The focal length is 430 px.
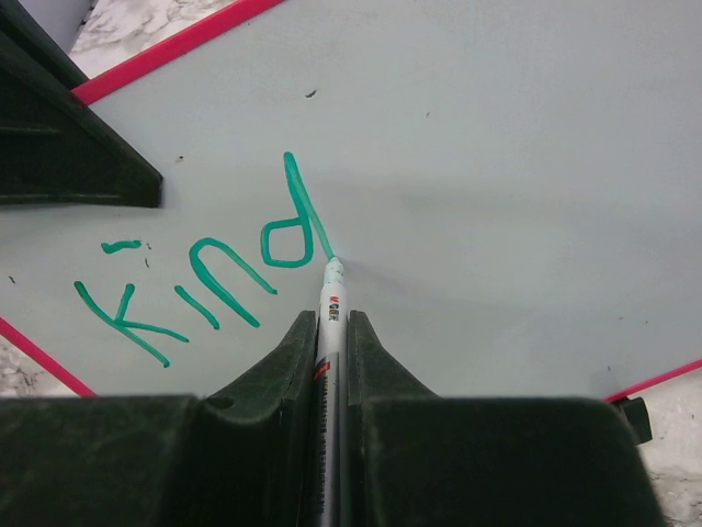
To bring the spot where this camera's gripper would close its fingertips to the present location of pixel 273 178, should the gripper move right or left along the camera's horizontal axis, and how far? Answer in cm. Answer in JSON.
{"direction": "left", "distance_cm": 2.3}

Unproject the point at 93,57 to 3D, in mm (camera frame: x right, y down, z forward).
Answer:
(-365, -292, 596)

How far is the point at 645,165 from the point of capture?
17.3 cm

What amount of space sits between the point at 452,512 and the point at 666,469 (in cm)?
32.1

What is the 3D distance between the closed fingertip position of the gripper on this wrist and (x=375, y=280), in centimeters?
4.5

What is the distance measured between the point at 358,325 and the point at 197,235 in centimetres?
8.0

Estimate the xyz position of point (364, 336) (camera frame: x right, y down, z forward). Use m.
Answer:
(0.003, 0.019, 0.116)

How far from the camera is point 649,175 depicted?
0.577 ft

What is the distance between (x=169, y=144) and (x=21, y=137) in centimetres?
4.4

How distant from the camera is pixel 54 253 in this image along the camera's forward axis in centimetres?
16.8

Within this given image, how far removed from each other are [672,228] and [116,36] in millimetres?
698

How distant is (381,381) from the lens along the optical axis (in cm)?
8.7

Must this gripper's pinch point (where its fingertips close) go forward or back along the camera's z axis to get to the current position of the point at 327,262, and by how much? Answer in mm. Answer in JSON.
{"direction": "forward", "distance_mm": 32}

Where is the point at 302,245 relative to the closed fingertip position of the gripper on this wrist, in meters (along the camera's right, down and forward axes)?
(-0.015, -0.028, 0.026)

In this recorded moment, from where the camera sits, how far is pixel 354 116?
0.480 ft

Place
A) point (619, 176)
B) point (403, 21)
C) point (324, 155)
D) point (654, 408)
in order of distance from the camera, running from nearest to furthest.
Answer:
point (403, 21) < point (324, 155) < point (619, 176) < point (654, 408)

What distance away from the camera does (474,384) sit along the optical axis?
0.243 metres

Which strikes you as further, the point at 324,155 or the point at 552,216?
the point at 552,216

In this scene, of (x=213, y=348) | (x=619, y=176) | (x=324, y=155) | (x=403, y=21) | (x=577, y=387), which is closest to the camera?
(x=403, y=21)

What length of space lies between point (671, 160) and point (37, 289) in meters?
0.265

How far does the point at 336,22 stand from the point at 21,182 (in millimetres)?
116

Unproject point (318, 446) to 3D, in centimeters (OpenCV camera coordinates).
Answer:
(-0.8, 3.9, 9.3)

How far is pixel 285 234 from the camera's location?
0.561 feet

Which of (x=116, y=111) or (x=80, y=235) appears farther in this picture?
(x=80, y=235)

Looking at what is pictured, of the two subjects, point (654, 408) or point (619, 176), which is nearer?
point (619, 176)

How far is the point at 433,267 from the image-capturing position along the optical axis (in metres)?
0.190

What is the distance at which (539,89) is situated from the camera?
148mm
